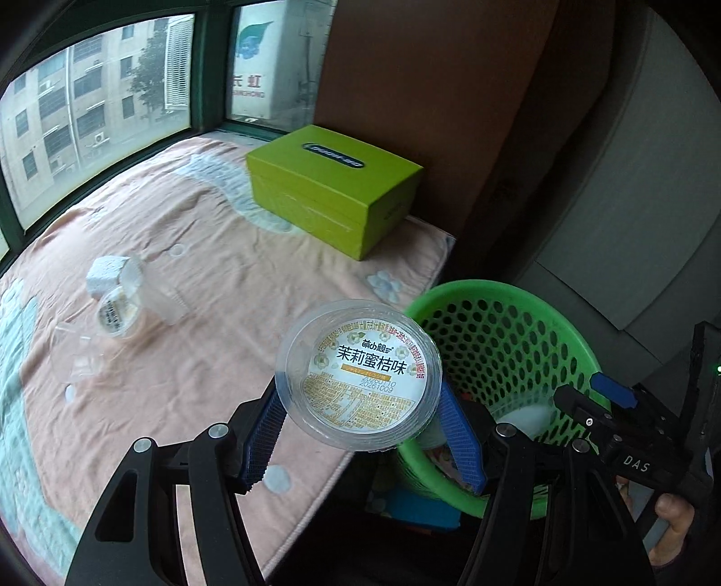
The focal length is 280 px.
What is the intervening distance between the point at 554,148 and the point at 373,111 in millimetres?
462

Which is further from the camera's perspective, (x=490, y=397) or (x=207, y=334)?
(x=490, y=397)

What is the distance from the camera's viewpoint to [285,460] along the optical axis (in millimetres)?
193

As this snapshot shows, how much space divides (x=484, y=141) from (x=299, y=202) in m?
0.26

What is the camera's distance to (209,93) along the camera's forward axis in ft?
1.68

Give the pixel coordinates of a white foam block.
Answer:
[106, 272]

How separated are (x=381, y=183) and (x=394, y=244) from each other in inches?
3.81

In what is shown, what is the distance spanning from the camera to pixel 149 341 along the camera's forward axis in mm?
227

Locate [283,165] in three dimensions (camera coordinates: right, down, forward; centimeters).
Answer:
(-9.6, -17.7, 30.7)

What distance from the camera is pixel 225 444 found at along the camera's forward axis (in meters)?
0.07

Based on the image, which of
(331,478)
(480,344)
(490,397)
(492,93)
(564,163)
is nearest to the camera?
(331,478)

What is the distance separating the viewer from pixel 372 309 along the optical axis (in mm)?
132

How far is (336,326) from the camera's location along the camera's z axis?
13.1cm

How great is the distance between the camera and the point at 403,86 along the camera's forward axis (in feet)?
0.96

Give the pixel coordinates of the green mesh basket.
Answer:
(505, 315)

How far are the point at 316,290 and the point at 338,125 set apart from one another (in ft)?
0.94

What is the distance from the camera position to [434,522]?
12.70 inches

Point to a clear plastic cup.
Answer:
[360,377]

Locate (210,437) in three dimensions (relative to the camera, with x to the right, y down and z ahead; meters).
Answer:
(-0.045, 0.040, 0.069)

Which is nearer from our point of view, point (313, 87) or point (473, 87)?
point (473, 87)

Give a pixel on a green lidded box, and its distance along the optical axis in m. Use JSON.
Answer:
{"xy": [333, 189], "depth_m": 0.285}
